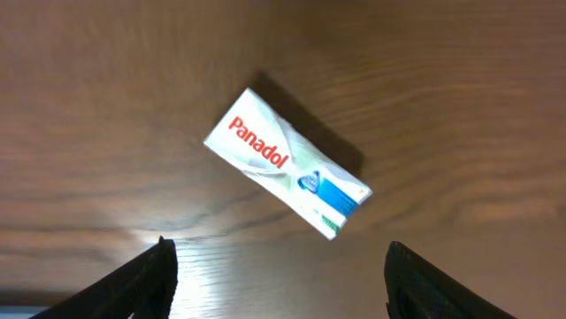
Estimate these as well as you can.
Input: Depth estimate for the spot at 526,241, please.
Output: ~26.5 cm
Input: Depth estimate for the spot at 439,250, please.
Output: ~25.9 cm
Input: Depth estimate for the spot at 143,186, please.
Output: ~22.9 cm
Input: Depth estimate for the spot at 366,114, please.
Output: ~23.7 cm
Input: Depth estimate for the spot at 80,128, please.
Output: ~22.0 cm
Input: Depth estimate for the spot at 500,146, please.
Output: ~25.1 cm
